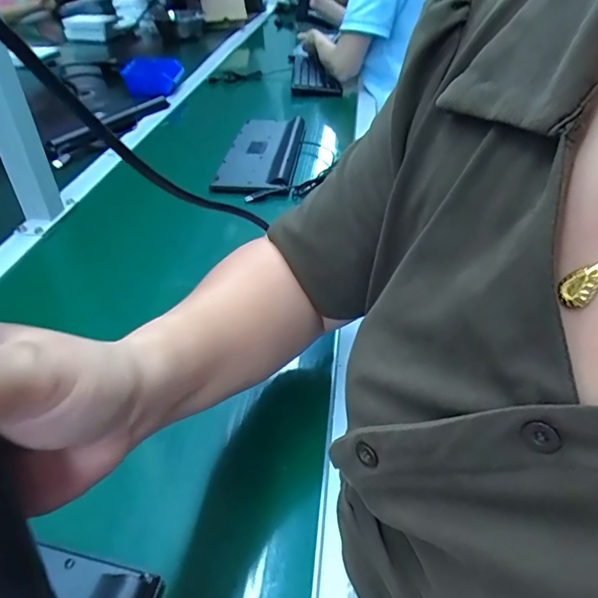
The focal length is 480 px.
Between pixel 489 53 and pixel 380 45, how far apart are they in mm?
973

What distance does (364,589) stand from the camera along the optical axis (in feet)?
0.980

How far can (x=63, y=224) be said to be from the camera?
686 millimetres

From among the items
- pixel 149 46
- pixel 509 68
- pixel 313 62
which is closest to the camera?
pixel 509 68

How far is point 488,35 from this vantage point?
21.8 centimetres

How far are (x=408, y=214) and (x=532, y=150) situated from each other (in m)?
0.077

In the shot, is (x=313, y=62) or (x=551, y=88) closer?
(x=551, y=88)

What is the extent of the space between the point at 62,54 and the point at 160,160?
1.897ft

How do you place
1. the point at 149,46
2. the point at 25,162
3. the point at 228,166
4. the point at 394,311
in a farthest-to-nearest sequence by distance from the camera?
1. the point at 149,46
2. the point at 228,166
3. the point at 25,162
4. the point at 394,311

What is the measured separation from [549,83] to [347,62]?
3.439 ft

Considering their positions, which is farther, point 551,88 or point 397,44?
point 397,44

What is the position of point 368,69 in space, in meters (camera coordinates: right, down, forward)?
(0.158, -0.527, 1.091)

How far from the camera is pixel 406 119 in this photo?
10.08 inches

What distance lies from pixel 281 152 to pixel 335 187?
21.36 inches

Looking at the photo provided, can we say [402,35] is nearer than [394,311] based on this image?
No

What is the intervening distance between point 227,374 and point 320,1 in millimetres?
1374

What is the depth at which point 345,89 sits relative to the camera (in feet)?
3.815

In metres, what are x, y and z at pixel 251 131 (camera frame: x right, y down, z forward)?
(-0.090, -0.316, 0.899)

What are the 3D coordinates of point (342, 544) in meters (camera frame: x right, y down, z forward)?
(0.029, 0.166, 0.321)

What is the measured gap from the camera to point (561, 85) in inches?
7.08

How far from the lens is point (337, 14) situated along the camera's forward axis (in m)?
1.458

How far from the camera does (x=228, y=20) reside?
1694mm

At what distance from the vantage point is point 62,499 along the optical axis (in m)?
0.196
